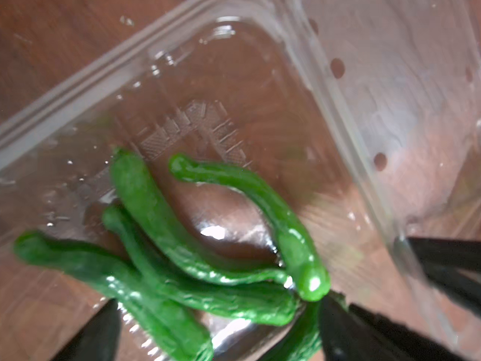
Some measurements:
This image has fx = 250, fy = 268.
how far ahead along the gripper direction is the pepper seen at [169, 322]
Around 1.2 centimetres to go.

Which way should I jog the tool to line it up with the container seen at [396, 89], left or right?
The answer is right.

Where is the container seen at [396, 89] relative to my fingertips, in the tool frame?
The gripper should go 9.4 centimetres to the right, 6.0 centimetres up and 7.4 centimetres forward.

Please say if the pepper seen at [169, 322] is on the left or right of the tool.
Left.

